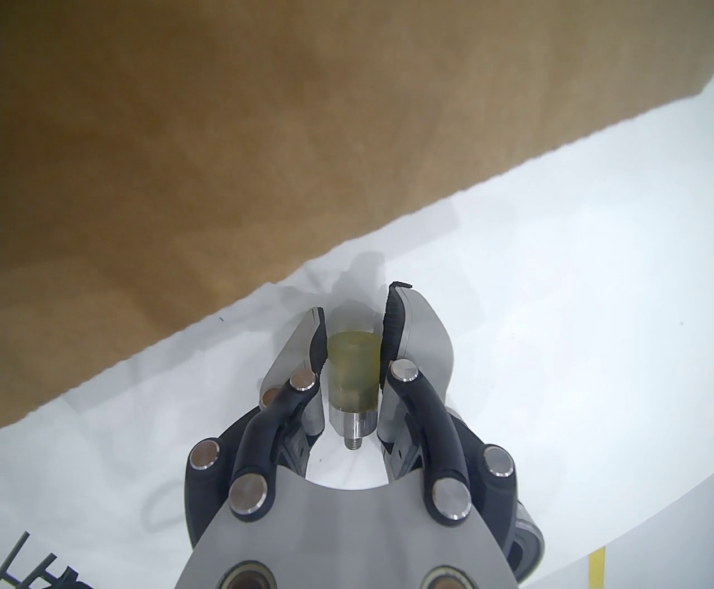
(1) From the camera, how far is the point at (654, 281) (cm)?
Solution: ~32.7 cm
